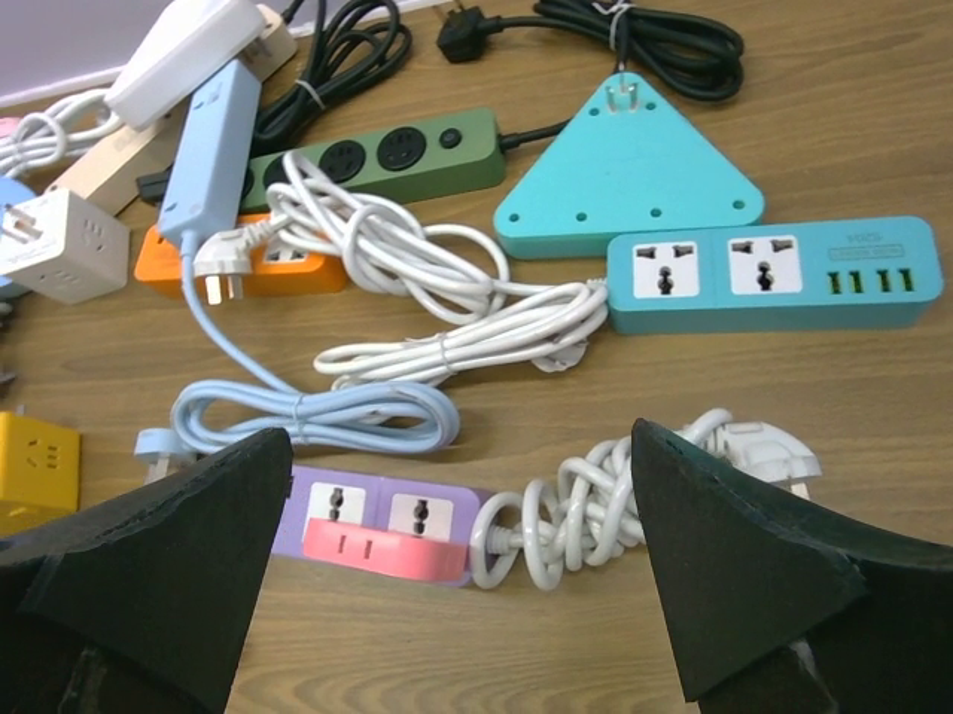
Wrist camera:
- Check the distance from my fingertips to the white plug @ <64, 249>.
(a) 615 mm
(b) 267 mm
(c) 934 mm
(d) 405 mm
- (d) 405 mm
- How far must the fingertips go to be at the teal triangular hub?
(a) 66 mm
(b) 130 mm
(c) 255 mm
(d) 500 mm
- (c) 255 mm
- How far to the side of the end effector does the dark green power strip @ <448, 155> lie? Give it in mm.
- 14 mm left
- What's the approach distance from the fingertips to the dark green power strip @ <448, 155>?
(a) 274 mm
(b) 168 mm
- (a) 274 mm
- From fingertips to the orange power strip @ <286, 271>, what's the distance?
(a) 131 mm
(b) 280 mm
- (b) 280 mm
